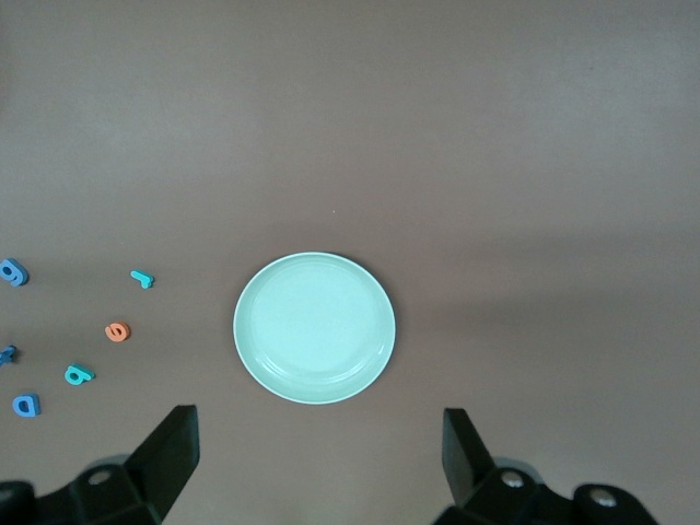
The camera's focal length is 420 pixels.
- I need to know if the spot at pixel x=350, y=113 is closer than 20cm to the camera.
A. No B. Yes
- A. No
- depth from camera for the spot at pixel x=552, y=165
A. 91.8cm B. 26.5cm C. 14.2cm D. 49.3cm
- D. 49.3cm
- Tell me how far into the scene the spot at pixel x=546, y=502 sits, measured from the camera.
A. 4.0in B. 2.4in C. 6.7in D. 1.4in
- A. 4.0in
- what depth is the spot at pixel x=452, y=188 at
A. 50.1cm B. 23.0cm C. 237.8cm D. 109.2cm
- A. 50.1cm
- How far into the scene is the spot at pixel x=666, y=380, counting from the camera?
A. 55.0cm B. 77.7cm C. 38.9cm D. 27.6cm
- A. 55.0cm
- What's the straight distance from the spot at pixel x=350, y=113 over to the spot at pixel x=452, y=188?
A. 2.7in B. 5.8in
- B. 5.8in
